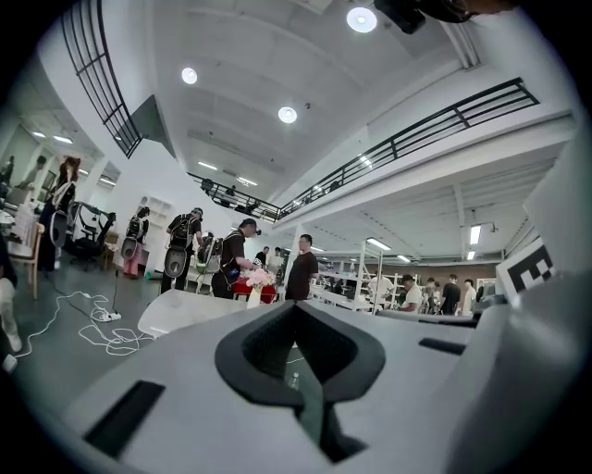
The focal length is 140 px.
How far off is point (385, 212) from whoever took this picture?
Answer: About 2.83m.
Measure how far the flowers at (259, 277) and point (215, 284) are from each other.
Answer: About 1.16m.
Identify whichever of point (243, 153) and the flowers at (259, 277) lies farther from the camera.
Answer: Point (243, 153).
I'd like the distance from the camera to point (308, 209).
Answer: About 3.72m.
please estimate depth for point (272, 217)
Answer: About 6.76m.
Quick check: how far is point (258, 147) from point (272, 217)?
Answer: About 3.52m.
